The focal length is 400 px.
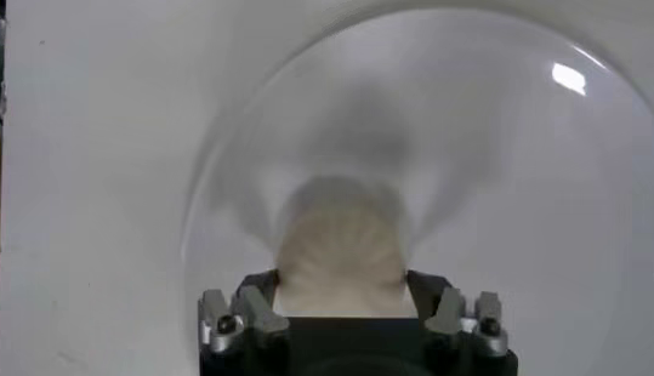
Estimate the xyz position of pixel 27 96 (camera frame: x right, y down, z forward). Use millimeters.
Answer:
(-186, -57, 244)

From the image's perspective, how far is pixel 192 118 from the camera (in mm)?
249

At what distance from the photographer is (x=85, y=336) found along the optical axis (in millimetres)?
252

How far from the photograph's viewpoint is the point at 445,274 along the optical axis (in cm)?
26.0

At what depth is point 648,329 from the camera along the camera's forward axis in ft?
0.869

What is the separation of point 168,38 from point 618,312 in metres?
0.344

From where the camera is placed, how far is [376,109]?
0.244 m

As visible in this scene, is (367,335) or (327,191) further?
(327,191)

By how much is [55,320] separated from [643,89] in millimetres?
410

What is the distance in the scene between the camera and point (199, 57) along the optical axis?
0.247m

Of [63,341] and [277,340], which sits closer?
[277,340]

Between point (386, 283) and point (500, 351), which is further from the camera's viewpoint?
point (386, 283)

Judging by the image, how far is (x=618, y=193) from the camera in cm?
25.1

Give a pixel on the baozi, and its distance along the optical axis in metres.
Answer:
(340, 250), 0.235 metres

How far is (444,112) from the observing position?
0.247 m

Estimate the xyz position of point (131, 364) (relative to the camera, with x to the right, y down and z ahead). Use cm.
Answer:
(-12.6, 11.4, 25.5)

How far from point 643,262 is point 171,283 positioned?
1.004 ft

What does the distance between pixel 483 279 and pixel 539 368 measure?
7.4 cm
